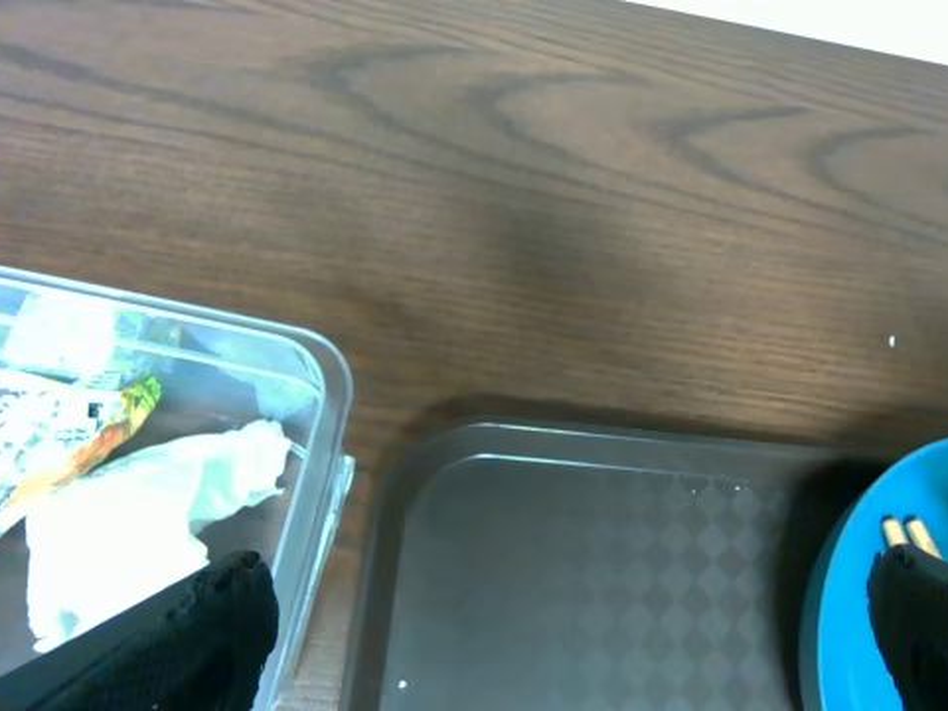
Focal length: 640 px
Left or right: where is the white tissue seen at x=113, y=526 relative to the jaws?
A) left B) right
A
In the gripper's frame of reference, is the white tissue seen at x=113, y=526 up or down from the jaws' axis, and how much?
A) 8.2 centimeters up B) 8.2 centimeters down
B
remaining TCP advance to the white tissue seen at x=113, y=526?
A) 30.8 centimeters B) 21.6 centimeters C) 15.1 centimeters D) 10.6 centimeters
D
